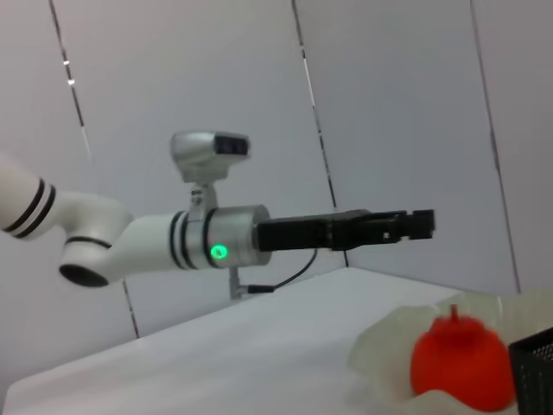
Looking through the camera, the surface at (512, 179) is about 604 mm away.
The picture puts the surface at (492, 151) at a depth of 620 mm.
The surface at (416, 218) lies at roughly 462 mm from the camera.
Going straight from the surface at (255, 47) to the surface at (512, 179) covers 508 mm.
From where the picture was taken, the surface at (364, 22) is about 778 mm away.
